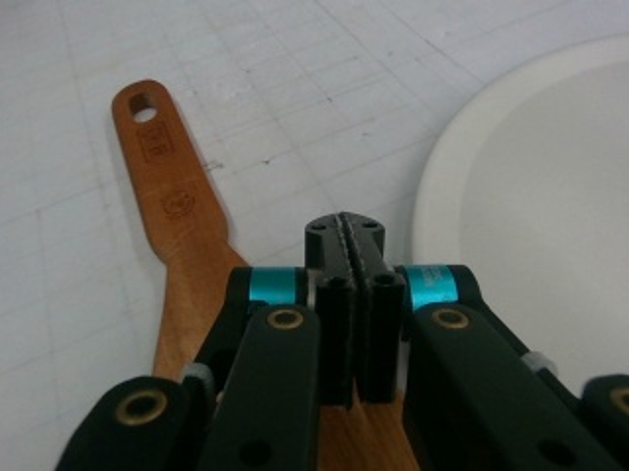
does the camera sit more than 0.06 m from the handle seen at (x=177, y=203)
yes

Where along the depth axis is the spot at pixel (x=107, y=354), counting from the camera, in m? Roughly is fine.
0.12 m

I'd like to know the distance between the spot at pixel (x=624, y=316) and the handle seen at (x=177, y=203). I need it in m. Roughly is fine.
0.12 m

